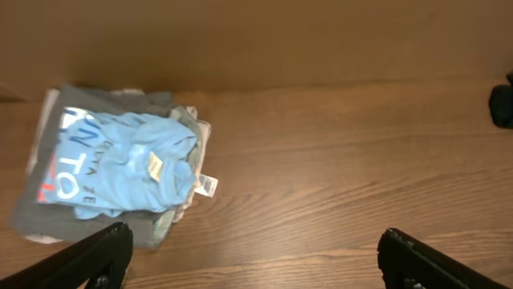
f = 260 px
Prompt: Suppose another picture is butted against this photo's left edge. Is the blue fabric at (102, 181) nearer that shared border than the opposite edge?
Response: yes

Prompt: Which side should I shove the blue fabric at (102, 181) from, right or left, so it slides out of the frame across the more distant side edge?
Response: left

